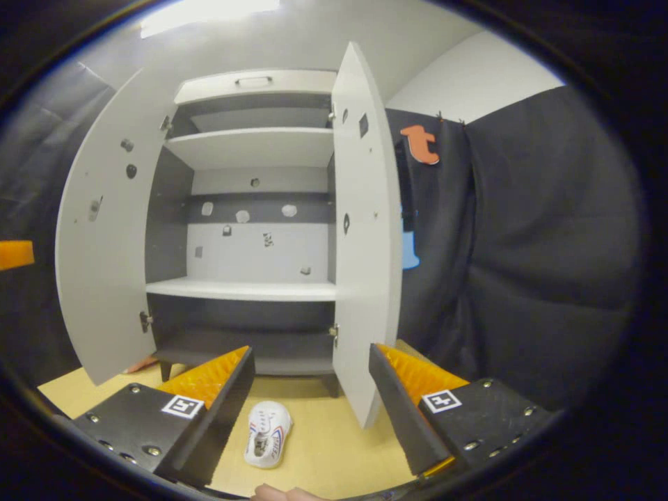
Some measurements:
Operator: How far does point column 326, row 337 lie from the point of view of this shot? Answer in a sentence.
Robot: The distance between the lens and point column 326, row 337 is 60.6 cm.
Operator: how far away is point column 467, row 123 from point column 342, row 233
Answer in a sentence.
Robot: A straight line from point column 342, row 233 to point column 467, row 123 would be 134.8 cm long.
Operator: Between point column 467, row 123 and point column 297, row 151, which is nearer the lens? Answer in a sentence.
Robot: From the camera's viewpoint, the closer of point column 297, row 151 and point column 467, row 123 is point column 297, row 151.
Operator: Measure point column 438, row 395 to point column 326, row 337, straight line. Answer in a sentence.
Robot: The actual distance between point column 438, row 395 and point column 326, row 337 is close to 58.1 cm.
